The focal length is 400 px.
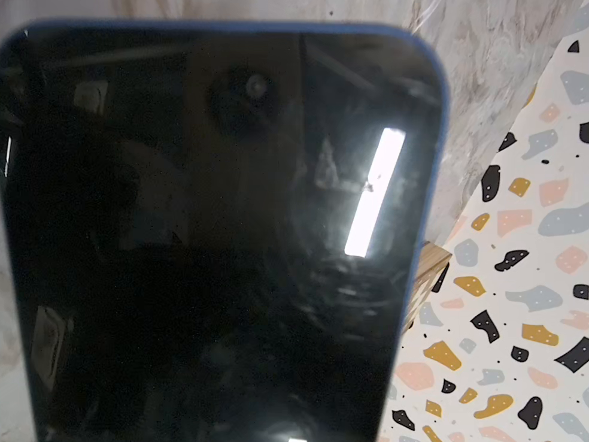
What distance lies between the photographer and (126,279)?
0.211ft

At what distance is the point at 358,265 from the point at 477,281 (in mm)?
644

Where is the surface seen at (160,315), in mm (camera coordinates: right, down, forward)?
(-24, 16, 67)

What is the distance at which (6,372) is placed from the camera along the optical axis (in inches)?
5.10

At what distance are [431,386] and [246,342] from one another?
2.406 feet

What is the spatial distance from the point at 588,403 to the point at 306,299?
69.0cm

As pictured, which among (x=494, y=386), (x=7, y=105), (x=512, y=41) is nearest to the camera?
(x=7, y=105)

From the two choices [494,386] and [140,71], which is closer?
[140,71]

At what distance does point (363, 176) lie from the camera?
0.218 ft

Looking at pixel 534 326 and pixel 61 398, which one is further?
pixel 534 326

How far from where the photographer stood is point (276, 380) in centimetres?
7.4

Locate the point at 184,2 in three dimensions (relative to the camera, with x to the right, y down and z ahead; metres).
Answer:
(-0.035, -0.063, 0.126)

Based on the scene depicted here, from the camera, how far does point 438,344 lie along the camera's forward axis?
707mm

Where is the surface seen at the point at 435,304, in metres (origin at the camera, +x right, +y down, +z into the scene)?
(0.214, 0.128, 0.698)

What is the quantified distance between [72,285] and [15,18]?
0.070m

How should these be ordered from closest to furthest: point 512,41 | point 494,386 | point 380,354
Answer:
point 380,354, point 512,41, point 494,386

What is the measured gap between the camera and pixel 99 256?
6.2 centimetres

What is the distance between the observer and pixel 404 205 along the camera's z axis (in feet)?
0.225

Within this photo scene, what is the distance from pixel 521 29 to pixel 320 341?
397 millimetres

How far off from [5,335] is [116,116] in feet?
0.368

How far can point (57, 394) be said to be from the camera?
67mm

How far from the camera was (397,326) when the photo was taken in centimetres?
7.5
